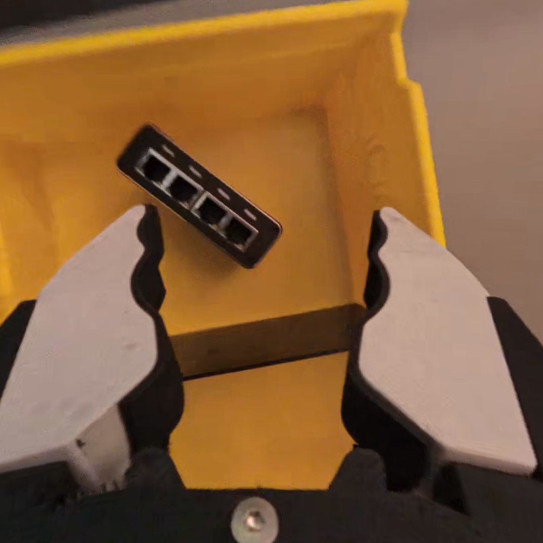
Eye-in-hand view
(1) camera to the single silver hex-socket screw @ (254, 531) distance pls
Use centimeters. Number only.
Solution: 5.6
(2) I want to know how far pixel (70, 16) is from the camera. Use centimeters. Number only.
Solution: 23.8
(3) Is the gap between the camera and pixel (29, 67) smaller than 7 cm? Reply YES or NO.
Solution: NO
